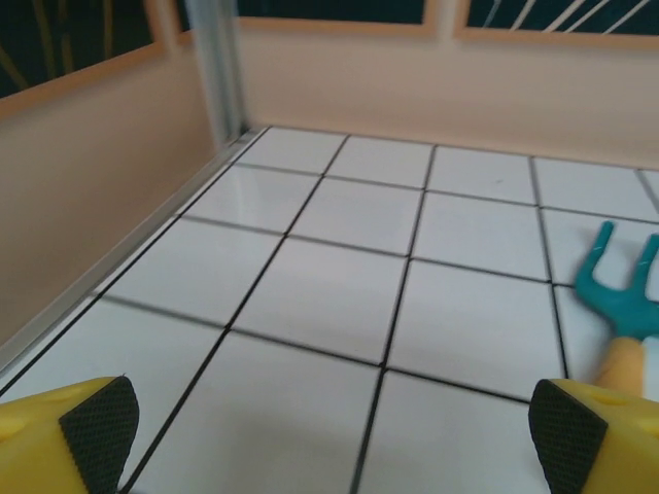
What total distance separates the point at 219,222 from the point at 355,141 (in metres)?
0.198

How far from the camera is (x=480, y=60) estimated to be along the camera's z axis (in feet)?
1.381

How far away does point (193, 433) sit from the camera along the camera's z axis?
8.02 inches

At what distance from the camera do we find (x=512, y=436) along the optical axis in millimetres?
200

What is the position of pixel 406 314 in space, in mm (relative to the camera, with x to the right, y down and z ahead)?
(51, 42, 263)

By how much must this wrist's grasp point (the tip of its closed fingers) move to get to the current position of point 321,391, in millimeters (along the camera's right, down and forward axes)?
(-5, 43, 127)

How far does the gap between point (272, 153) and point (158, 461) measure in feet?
1.060

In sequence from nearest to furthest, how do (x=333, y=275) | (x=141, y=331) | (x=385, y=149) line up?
(x=141, y=331) → (x=333, y=275) → (x=385, y=149)

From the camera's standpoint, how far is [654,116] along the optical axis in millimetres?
402

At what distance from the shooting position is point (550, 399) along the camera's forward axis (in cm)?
8.6

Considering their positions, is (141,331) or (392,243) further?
(392,243)

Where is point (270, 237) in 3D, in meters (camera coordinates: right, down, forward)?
(-0.046, -0.010, 0.329)

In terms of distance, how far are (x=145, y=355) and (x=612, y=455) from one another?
235mm

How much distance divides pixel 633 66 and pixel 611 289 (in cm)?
25.6

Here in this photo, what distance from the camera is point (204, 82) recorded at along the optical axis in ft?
1.582

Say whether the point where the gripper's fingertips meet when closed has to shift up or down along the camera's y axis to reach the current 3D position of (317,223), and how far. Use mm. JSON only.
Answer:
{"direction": "up", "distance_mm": 55}

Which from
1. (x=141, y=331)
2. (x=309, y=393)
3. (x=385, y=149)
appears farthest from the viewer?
(x=385, y=149)

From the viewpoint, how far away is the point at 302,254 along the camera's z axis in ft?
1.019

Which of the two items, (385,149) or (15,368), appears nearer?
(15,368)

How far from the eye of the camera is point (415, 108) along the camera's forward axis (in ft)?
1.536

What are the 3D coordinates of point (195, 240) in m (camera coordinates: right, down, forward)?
(-0.106, -0.007, 0.327)

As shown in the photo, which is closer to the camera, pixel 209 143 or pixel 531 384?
pixel 531 384

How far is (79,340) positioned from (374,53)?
0.395 metres

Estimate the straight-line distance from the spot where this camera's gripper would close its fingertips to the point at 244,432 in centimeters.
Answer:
13.2

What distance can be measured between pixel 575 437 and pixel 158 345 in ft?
0.747

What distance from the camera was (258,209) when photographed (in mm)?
360

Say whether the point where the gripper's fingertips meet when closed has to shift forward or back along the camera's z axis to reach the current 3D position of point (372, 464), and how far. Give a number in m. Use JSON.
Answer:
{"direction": "forward", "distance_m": 0.097}
